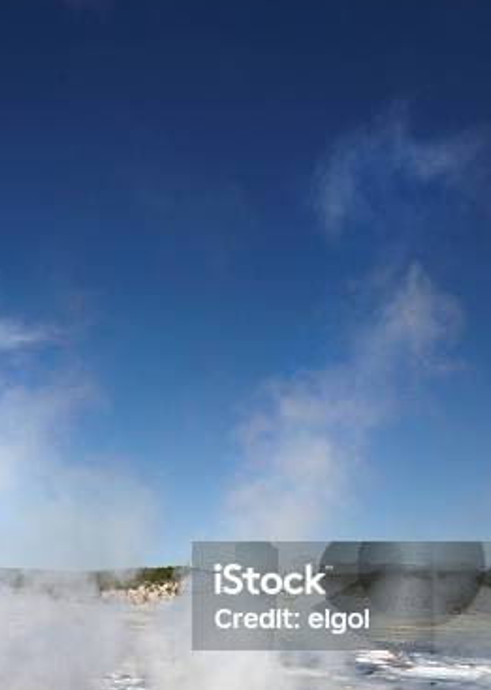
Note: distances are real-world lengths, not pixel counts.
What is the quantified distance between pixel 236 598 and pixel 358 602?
111 feet

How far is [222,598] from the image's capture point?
24.1 m

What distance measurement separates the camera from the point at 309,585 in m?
35.6

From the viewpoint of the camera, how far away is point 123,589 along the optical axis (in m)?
54.4

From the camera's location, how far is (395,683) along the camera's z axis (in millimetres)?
22003

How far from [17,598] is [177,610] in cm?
626

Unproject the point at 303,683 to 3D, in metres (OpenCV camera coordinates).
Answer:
(1.82, 10.66, 20.68)

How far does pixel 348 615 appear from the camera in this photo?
4932 centimetres

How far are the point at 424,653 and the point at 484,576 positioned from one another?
31.3 meters

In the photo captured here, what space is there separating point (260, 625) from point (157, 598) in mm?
24869

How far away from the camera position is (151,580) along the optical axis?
198ft

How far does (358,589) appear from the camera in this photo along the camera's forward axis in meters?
57.3

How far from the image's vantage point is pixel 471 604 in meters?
55.7

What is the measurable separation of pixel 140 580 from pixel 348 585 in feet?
60.7

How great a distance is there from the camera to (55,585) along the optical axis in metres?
34.3

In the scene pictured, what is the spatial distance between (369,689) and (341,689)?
3.22ft

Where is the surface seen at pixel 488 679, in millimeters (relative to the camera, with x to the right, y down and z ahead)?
(8439, 11749, 22990)

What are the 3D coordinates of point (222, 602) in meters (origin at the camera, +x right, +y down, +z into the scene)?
(-0.80, 9.31, 23.93)
